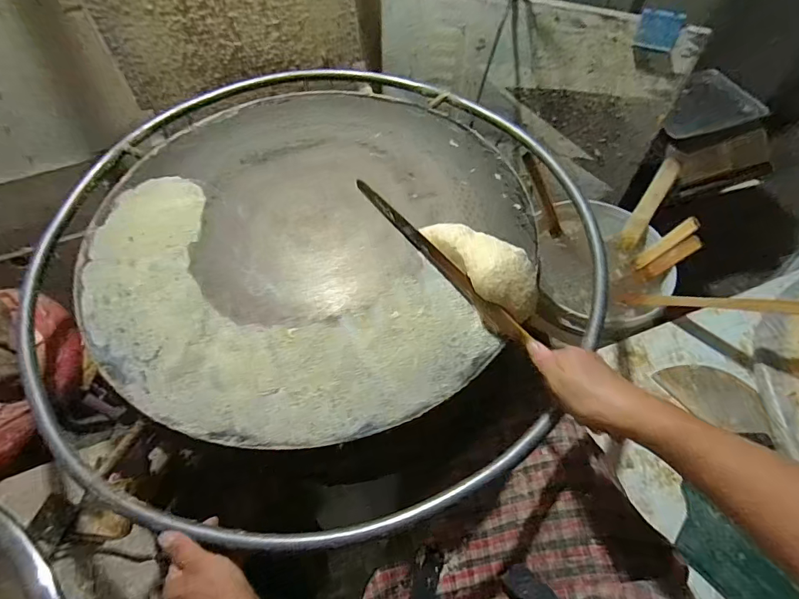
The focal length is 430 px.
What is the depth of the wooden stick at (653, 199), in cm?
82.0
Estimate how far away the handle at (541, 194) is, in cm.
84.5
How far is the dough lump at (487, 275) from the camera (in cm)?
51.5
